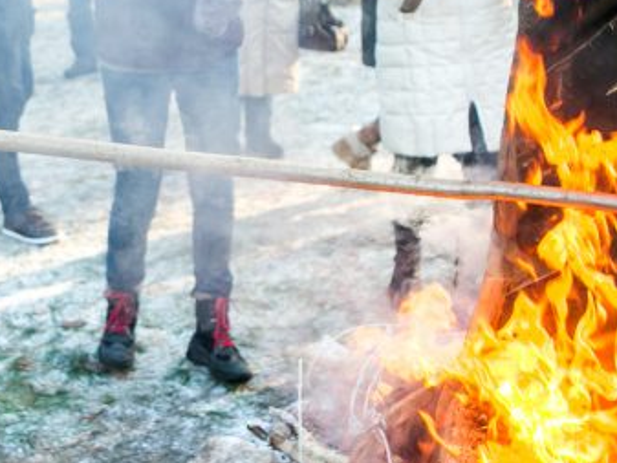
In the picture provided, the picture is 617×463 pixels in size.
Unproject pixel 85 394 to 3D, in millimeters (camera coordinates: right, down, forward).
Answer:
(-890, 643, 4066)

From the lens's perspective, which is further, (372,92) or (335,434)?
(372,92)

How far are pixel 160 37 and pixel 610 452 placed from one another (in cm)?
219

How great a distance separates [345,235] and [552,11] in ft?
11.2

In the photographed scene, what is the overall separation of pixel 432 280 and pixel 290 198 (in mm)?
1429

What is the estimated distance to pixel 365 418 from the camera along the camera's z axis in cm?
310

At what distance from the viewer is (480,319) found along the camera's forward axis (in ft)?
8.41

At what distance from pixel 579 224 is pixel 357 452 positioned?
94 centimetres

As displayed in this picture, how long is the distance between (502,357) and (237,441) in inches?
44.1

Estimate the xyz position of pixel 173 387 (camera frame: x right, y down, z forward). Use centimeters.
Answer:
(-54, 61, 410)

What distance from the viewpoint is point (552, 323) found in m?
2.45

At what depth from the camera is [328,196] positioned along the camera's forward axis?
6.13 m

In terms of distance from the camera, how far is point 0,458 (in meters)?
3.65

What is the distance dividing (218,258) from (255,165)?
197 cm

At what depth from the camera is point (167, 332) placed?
14.9 feet

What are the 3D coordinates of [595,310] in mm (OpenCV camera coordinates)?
(622, 164, 2405)

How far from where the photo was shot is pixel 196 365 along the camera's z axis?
13.8 ft

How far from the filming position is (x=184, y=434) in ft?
12.4

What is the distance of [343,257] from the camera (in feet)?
17.4
